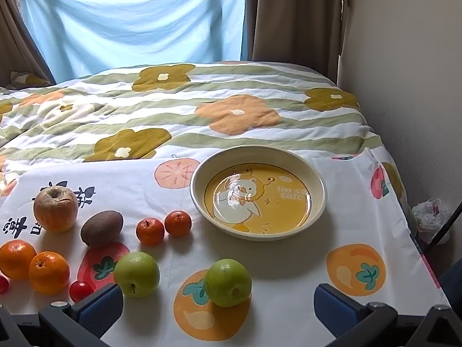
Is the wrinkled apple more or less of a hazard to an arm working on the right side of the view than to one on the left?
less
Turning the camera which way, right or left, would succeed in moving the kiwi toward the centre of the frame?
left
